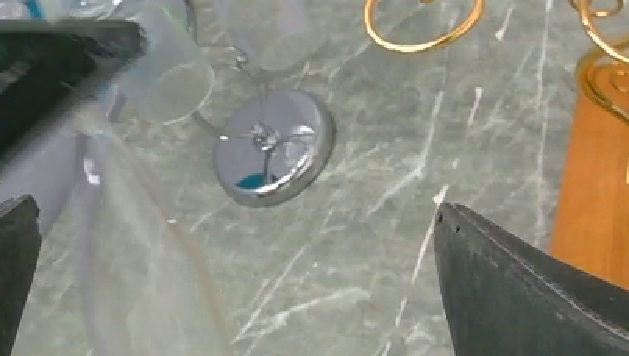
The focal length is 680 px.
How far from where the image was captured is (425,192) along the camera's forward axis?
662mm

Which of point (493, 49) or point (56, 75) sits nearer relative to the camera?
point (56, 75)

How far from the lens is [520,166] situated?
0.632 meters

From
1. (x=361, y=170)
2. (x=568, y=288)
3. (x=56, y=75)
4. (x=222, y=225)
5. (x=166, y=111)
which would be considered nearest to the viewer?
(x=568, y=288)

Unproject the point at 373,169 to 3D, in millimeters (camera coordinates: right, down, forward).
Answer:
(59, -10, 702)

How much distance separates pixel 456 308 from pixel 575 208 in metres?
0.471

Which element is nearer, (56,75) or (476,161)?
(56,75)

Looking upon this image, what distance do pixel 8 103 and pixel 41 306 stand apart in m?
0.654

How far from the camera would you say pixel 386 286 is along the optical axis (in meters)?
0.632

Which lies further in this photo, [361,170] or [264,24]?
[361,170]

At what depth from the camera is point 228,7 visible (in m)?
0.550

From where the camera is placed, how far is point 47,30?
23.5 centimetres

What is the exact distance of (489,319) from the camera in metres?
0.118

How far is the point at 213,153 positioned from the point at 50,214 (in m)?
0.276

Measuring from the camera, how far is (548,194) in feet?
1.991

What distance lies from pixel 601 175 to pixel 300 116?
0.318 meters

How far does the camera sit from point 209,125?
2.728ft

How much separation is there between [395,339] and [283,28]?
284 millimetres

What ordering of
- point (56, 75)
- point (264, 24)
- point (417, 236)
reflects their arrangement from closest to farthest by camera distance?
point (56, 75)
point (264, 24)
point (417, 236)

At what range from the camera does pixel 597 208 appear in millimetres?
563

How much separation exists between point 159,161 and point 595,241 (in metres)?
0.519

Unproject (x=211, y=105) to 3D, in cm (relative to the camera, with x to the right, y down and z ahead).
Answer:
(-13.4, -9.4, 86.3)

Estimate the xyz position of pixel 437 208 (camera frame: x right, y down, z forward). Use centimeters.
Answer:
(11.4, 2.7, 64.8)
